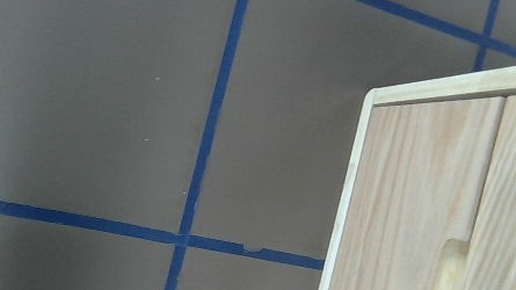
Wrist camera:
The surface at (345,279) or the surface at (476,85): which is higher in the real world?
The surface at (476,85).
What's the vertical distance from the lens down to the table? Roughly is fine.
0.42 meters.
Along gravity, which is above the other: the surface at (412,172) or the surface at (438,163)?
The surface at (438,163).
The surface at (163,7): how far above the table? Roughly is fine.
0.00 meters.
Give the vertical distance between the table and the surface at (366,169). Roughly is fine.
0.03 meters.
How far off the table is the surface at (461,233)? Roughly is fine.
0.15 meters.
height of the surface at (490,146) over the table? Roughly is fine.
0.16 meters.
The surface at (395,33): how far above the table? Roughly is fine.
0.00 meters.
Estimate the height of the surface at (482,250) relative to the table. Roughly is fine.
0.17 meters.
